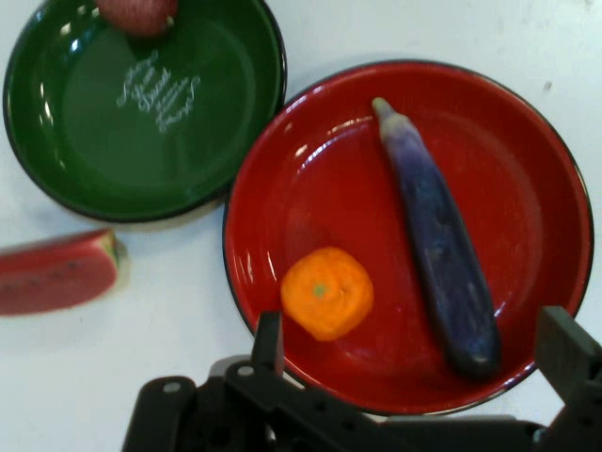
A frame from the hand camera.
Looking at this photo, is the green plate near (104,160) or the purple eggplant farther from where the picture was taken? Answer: The green plate.
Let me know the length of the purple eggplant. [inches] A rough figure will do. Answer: Approx. 7 inches.
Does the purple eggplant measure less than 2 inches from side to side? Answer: Yep.
